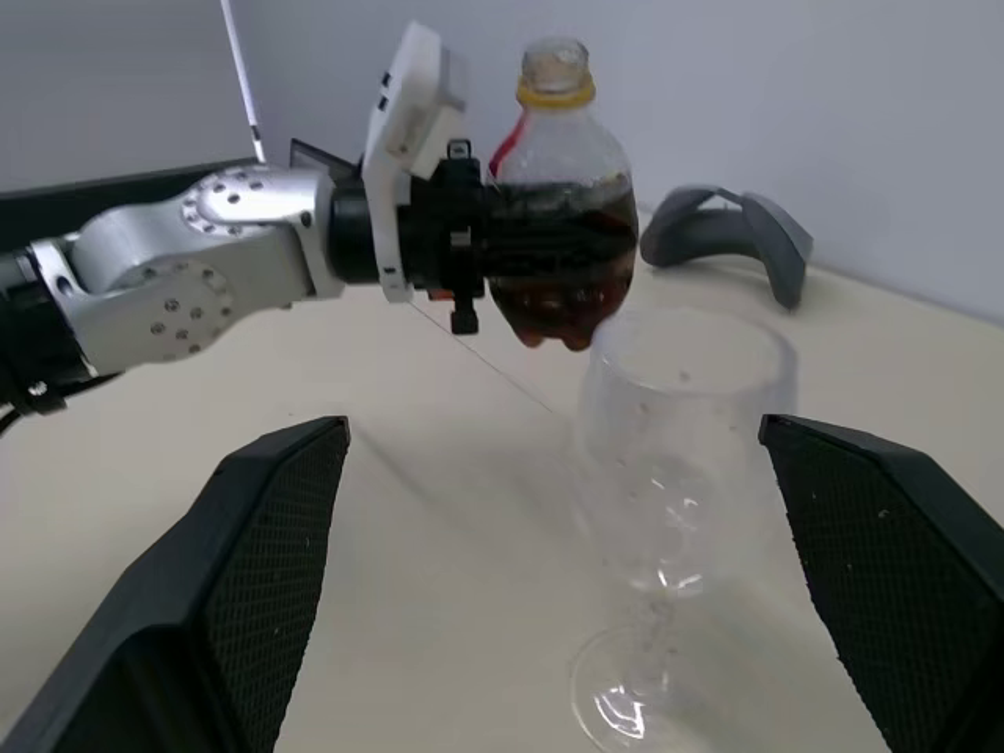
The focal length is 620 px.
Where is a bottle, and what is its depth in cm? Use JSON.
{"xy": [559, 163], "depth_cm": 26.1}
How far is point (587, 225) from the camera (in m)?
0.272
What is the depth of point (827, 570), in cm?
8.5
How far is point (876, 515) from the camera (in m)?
0.074
